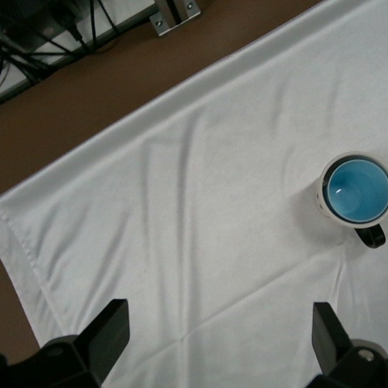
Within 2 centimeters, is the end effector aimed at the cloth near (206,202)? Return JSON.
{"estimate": false}

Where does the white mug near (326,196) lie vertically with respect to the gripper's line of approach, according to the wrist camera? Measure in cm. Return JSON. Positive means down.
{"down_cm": -4.3}

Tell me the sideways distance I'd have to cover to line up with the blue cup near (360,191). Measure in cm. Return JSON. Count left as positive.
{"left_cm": -18.1}

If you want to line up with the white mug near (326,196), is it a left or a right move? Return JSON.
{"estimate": "right"}

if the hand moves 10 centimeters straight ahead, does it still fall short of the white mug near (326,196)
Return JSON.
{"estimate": true}

